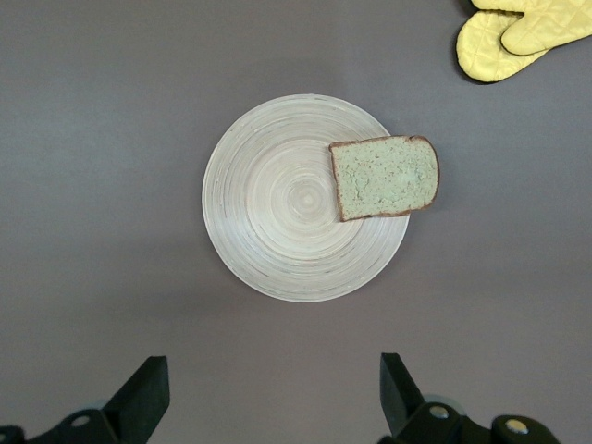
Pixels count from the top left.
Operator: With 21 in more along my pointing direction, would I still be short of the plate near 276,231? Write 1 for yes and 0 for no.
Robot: 0
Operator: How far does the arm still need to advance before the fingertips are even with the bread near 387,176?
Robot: About 34.2 cm.
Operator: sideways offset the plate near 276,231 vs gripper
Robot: Left: 2.5 cm.
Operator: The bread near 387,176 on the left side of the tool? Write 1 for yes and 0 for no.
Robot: 0
